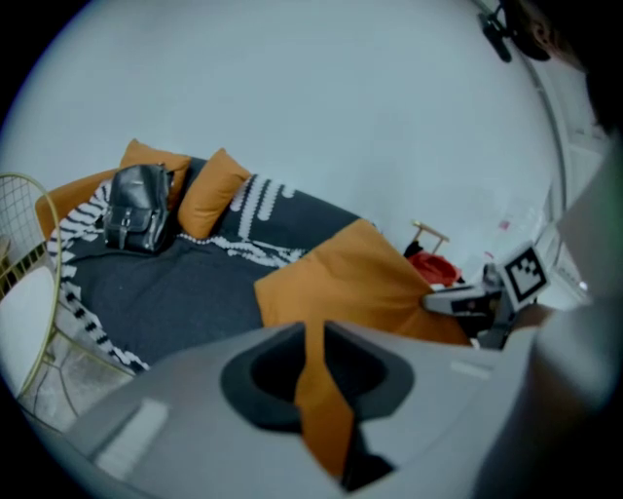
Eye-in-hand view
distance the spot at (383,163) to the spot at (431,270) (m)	0.49
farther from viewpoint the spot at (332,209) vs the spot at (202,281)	spot at (332,209)
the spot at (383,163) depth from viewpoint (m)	0.56
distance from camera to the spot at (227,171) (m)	0.44
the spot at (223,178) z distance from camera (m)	0.44
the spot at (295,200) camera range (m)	0.60
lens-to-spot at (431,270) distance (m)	0.45
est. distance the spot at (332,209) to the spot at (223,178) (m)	0.45
